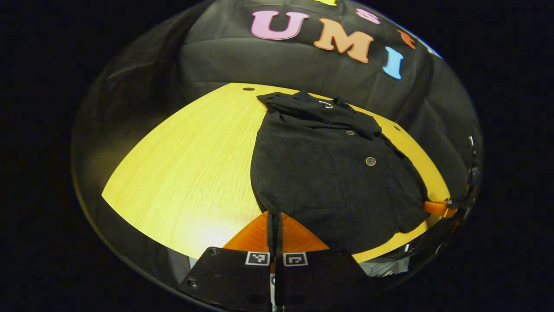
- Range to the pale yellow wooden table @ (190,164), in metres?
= 0.169
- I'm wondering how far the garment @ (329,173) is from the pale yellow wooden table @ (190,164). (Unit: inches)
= 8.2
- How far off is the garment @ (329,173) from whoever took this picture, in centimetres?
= 20.0
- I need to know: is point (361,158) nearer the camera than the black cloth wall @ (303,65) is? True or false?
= true
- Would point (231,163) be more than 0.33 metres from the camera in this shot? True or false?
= false
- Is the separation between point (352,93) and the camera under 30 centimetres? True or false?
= false
